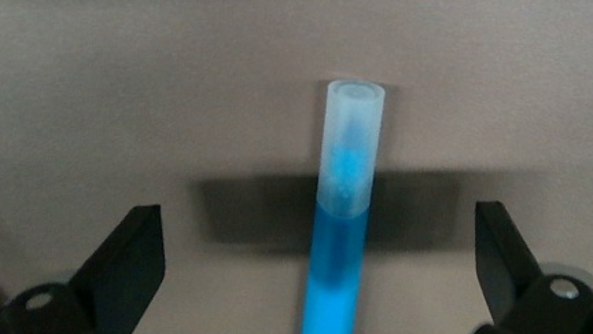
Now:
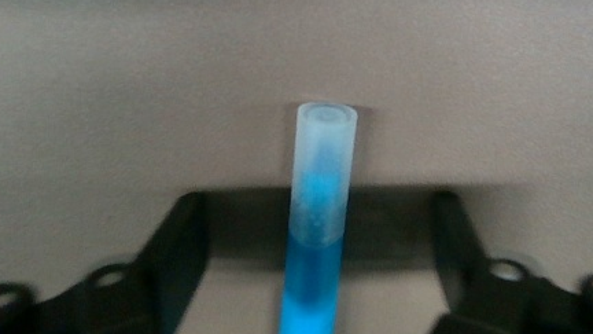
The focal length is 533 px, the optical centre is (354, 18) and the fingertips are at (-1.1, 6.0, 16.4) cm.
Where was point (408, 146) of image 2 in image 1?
[432, 123]
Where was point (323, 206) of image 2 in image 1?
[351, 179]
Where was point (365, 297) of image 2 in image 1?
[386, 279]
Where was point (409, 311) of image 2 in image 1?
[428, 292]
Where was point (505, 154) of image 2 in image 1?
[525, 132]
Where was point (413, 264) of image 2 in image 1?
[433, 245]
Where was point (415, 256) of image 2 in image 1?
[435, 236]
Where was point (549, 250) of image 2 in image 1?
[565, 226]
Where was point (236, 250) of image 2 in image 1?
[256, 234]
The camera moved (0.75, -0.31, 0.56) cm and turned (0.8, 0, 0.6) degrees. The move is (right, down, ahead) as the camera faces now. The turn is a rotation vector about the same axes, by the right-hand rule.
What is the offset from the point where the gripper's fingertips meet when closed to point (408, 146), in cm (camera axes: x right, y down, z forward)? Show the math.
Same point in image 1: (432, 123)
Lens distortion: small
Corrected for the turn = (432, 123) rotated by (-0.8, 0, -0.6) degrees = (433, 130)
Shift in x = 433 − 408 = 25 px
Pixels from centre = 433 − 354 = 79 px
Depth = (focal length × move right − pixels from centre × move ahead) ÷ shift = (533 × 0.75 − 79 × 0.56) ÷ 25 = (399.75 − 44.24) ÷ 25 = 355.51 ÷ 25 = 14.2 cm
Right of the camera = (x − centre x) × depth ÷ focal length = (408 − 354) × 14.2 ÷ 533 = 1.4 cm
Down from the camera = (y − centre y) × depth ÷ focal length = (146 − 18) × 14.2 ÷ 533 = 3.4 cm
Offset = (right, down, depth) − fingertips = (1.4, 3.4, 14.2) − (-1.1, 6.0, 16.4) = (2.5, -2.6, -2.2) cm
Between the fingers? no
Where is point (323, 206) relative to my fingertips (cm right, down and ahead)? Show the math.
Same point in image 1: (351, 179)
Lens distortion: small
Corrected for the turn = (351, 179) rotated by (-0.8, 0, -0.6) degrees = (353, 187)
Shift in x = 353 − 323 = 30 px
Pixels from centre = 353 − 354 = -1 px
Depth = (focal length × move right − pixels from centre × move ahead) ÷ shift = (533 × 0.75 − (-1) × 0.56) ÷ 30 = (399.75 − (-0.56)) ÷ 30 = 400.31 ÷ 30 = 13.3 cm
Right of the camera = (x − centre x) × depth ÷ focal length = (323 − 354) × 13.3 ÷ 533 = -0.8 cm
Down from the camera = (y − centre y) × depth ÷ focal length = (206 − 18) × 13.3 ÷ 533 = 4.7 cm
Offset = (right, down, depth) − fingertips = (-0.8, 4.7, 13.3) − (-1.1, 6.0, 16.4) = (0.3, -1.3, -3.1) cm
Between the fingers? maybe
